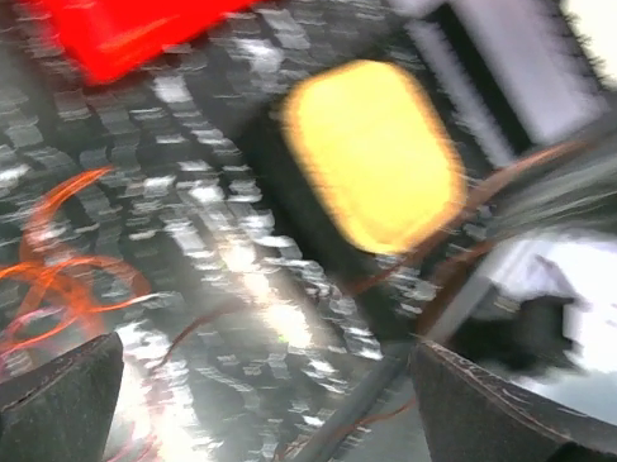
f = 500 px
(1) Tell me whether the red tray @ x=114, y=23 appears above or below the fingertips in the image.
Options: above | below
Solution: above
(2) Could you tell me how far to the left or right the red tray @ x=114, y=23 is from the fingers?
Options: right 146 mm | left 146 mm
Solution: left 146 mm
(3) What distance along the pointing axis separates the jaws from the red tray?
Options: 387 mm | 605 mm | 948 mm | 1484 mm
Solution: 387 mm
